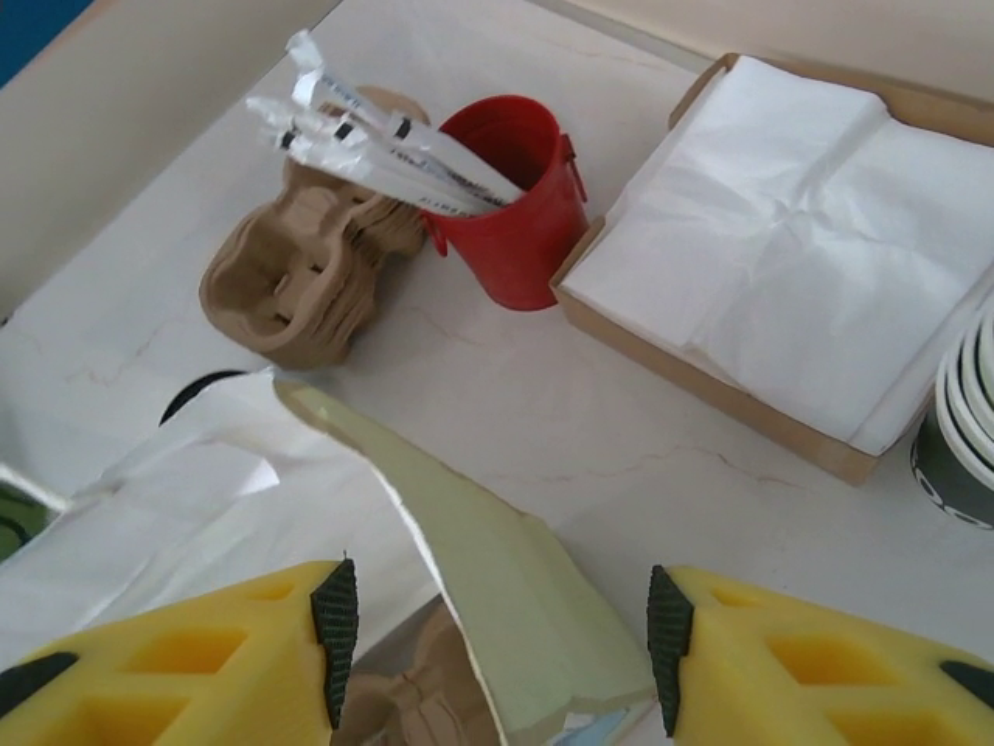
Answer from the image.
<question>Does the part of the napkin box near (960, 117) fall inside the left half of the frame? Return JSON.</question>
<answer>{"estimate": "no"}</answer>
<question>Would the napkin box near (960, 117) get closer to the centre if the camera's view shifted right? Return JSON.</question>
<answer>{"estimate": "yes"}</answer>
